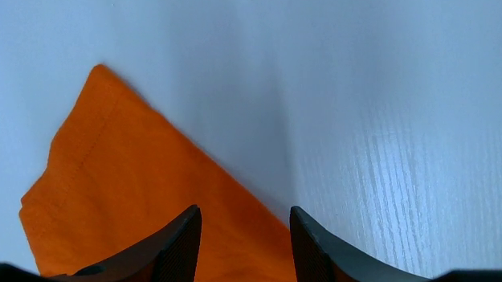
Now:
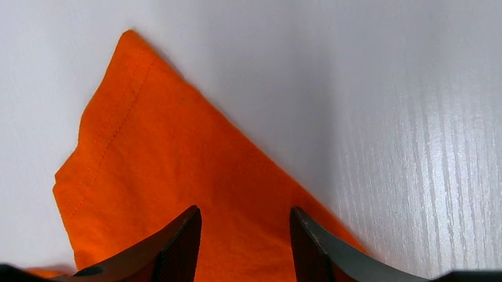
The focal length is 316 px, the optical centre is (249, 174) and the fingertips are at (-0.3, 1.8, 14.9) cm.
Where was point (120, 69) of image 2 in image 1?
[91, 98]
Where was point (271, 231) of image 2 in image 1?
[233, 240]
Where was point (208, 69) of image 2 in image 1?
[172, 98]
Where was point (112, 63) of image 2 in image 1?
[82, 93]
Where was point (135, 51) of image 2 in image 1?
[105, 82]
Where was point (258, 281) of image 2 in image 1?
out of view
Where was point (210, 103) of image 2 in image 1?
[175, 127]
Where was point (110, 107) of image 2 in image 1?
[80, 132]
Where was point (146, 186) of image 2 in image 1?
[115, 205]
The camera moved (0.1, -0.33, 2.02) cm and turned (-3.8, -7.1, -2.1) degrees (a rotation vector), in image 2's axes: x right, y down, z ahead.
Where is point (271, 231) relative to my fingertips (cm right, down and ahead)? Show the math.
Same point in image 1: (233, 240)
Lens distortion: small
With the camera's turn undone = (233, 240) rotated by (3.8, 7.1, 2.1) degrees = (270, 219)
Parallax in y = 219 − 231 = -12 px
Pixels from centre = 219 − 174 = 45 px
Depth = (focal length × move down − pixels from centre × move ahead) ÷ parallax = (316 × (-0.33) − 45 × 2.02) ÷ (-12) = (-104.28 − 90.9) ÷ (-12) = -195.18 ÷ (-12) = 16.3 cm
Right of the camera = (x − centre x) × depth ÷ focal length = (271 − 249) × 16.3 ÷ 316 = 1.1 cm
Down from the camera = (y − centre y) × depth ÷ focal length = (231 − 174) × 16.3 ÷ 316 = 2.9 cm
Offset = (right, down, depth) − fingertips = (1.1, 2.9, 16.3) − (-0.3, 1.8, 14.9) = (1.4, 1.1, 1.4) cm
Between the fingers? maybe
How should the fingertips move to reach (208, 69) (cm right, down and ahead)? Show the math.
Same point in image 1: (172, 98)
Lens distortion: small
With the camera's turn undone = (172, 98) rotated by (3.8, 7.1, 2.1) degrees = (215, 75)
Parallax in x = 215 − 208 = 7 px, too small to triangulate
Depth by eye ≈ 14.3 cm
Right of the camera = (x − centre x) × depth ÷ focal length = (208 − 249) × 14.3 ÷ 316 = -1.9 cm
Down from the camera = (y − centre y) × depth ÷ focal length = (69 − 174) × 14.3 ÷ 316 = -4.8 cm
Offset = (right, down, depth) − fingertips = (-1.9, -4.8, 14.3) − (-0.3, 1.8, 14.9) = (-1.6, -6.6, -0.6) cm
Between the fingers? no
